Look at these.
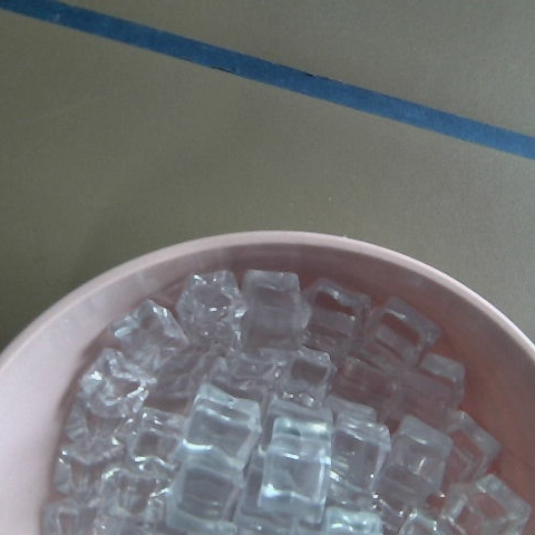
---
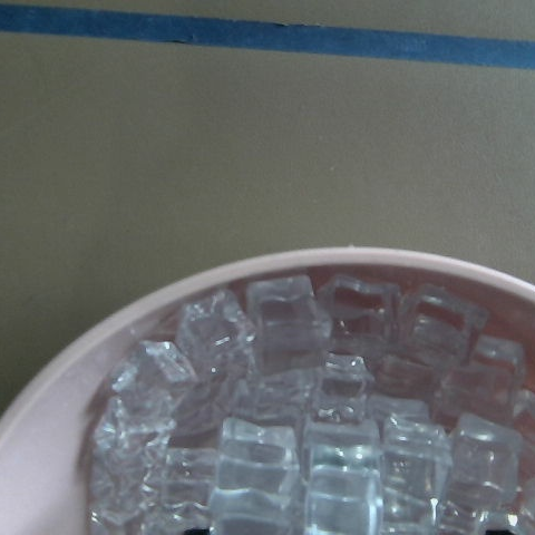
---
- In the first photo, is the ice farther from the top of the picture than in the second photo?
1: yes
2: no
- 1
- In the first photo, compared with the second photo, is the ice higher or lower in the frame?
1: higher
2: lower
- 2
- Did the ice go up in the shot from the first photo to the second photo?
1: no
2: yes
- 2
